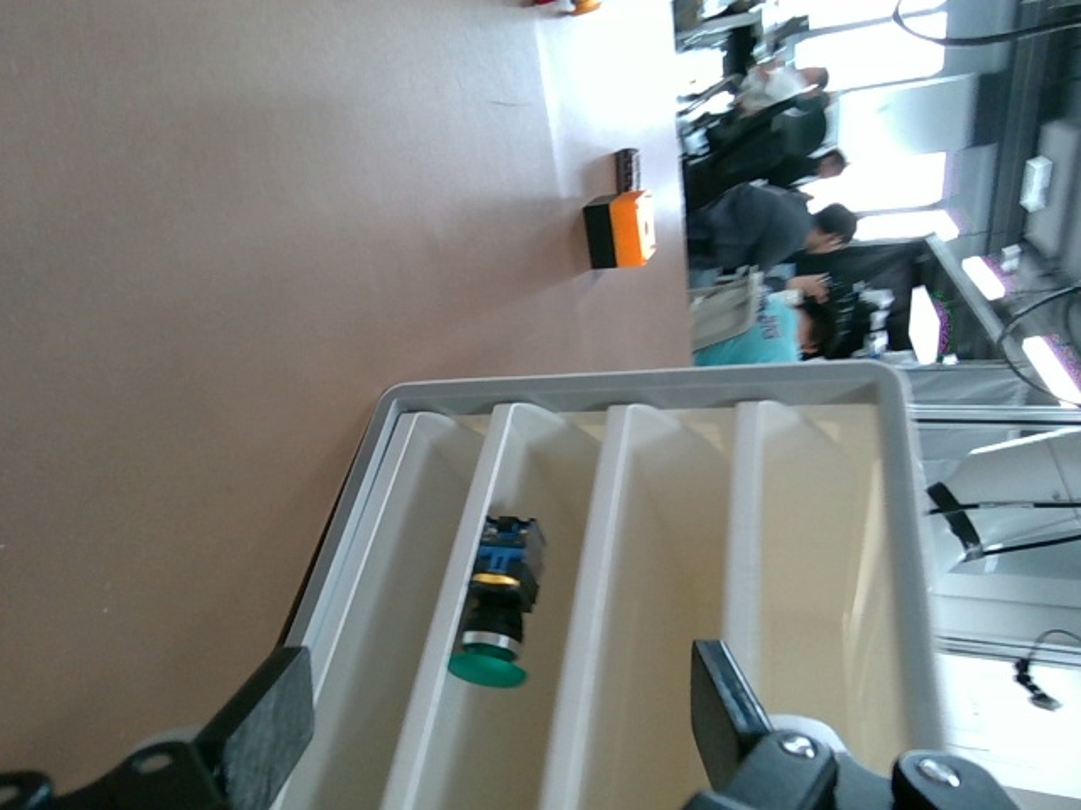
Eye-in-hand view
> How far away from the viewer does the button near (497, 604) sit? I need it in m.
0.314 metres
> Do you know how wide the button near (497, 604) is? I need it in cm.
3.3 centimetres
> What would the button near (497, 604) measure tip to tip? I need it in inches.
3.2 inches
